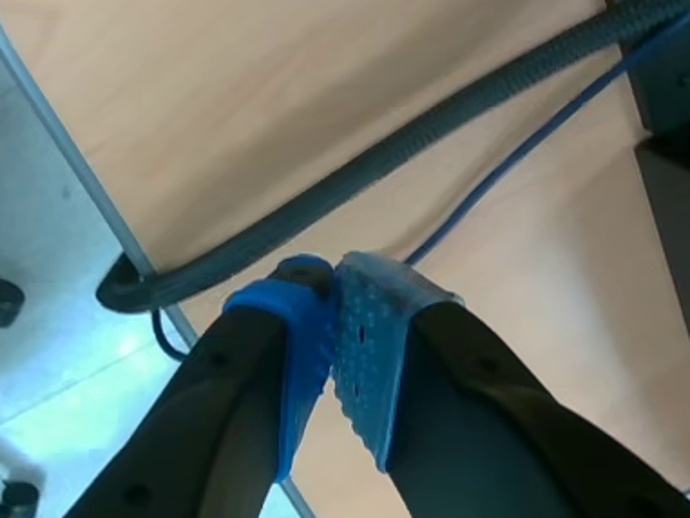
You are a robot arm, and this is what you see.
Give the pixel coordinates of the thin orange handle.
There isn't a thin orange handle in this view.
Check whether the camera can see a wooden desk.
yep
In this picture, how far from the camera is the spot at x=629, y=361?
The depth of the spot at x=629, y=361 is 40.0 centimetres.
